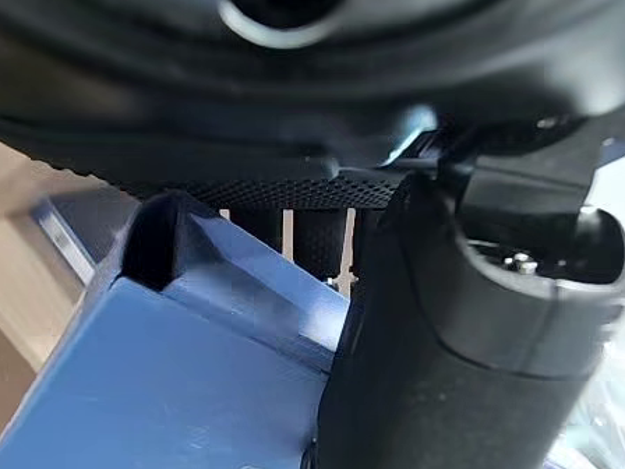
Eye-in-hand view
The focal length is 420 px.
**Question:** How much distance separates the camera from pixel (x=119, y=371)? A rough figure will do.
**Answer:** 8cm

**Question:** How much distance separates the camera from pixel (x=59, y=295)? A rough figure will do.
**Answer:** 42cm

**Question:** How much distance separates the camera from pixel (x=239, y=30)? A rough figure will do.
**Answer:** 5cm

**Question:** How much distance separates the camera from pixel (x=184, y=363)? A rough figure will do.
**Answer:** 8cm

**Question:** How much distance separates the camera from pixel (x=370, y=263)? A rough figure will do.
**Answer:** 7cm

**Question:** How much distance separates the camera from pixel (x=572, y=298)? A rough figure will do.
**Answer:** 5cm

